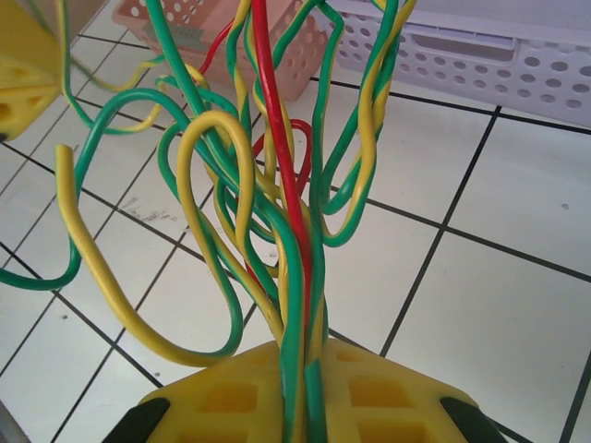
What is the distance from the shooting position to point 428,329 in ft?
0.76

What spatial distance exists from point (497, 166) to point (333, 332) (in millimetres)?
164

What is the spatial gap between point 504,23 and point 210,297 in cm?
27.0

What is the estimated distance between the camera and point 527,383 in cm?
20.3

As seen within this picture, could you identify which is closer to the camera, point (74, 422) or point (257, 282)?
point (257, 282)

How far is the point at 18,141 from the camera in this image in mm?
496

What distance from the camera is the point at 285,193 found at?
0.246 ft

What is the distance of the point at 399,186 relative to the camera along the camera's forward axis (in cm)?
27.7

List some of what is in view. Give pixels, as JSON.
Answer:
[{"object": "cables", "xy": [294, 212]}]

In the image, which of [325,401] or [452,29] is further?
[452,29]

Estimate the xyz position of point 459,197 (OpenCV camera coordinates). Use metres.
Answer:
(0.116, -0.019, 0.257)

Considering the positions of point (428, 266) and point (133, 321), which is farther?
point (428, 266)

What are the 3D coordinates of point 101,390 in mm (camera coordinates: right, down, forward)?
(-159, 135, 295)

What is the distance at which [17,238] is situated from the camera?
0.41 metres

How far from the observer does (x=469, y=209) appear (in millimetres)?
252

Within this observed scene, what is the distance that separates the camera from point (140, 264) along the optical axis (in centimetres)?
33.4

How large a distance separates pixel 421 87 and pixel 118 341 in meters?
0.33
